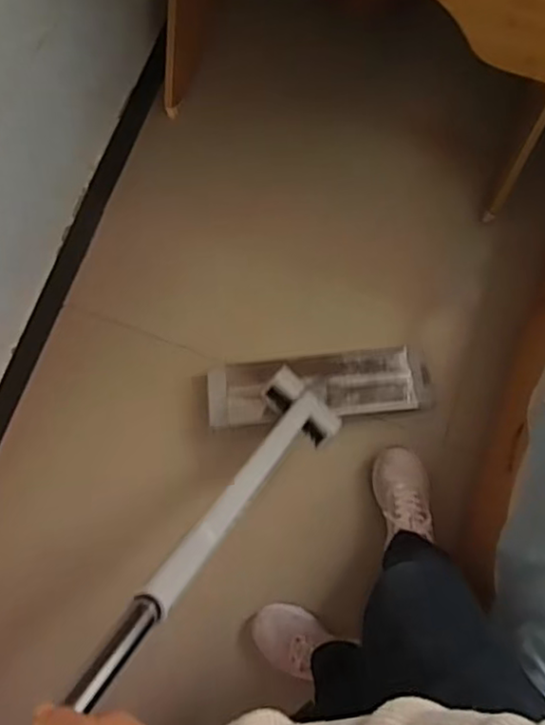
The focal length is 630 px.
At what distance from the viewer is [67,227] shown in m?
1.177

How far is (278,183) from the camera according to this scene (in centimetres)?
139.2

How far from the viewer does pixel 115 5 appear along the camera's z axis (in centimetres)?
100.3

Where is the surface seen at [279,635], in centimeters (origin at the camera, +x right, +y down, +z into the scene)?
(1.4, 47.1, 117.7)

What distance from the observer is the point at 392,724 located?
1.146ft

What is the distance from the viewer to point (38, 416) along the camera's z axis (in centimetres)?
127.0

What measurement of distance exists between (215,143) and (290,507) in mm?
780

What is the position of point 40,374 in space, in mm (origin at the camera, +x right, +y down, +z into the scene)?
(-460, 17, 1274)

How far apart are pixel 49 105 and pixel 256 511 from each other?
2.618ft

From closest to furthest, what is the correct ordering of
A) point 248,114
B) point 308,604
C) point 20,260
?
point 20,260
point 308,604
point 248,114

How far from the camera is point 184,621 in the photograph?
3.898ft

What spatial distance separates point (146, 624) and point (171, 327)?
92.0 cm

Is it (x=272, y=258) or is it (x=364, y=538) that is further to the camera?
(x=272, y=258)

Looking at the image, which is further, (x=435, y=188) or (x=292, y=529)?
(x=435, y=188)

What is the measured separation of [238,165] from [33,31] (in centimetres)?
58.2

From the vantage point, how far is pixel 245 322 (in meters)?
1.433

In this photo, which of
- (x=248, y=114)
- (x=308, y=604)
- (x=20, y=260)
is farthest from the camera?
(x=248, y=114)

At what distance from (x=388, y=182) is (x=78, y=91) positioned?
68.4 centimetres

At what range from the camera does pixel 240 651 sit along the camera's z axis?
47.65 inches

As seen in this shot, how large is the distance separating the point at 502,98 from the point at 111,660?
1204 mm

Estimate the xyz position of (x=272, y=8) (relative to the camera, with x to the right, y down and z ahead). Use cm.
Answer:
(-0.2, -73.7, 122.4)

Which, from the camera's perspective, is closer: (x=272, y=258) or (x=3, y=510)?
(x=3, y=510)

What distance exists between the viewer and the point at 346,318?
1423mm
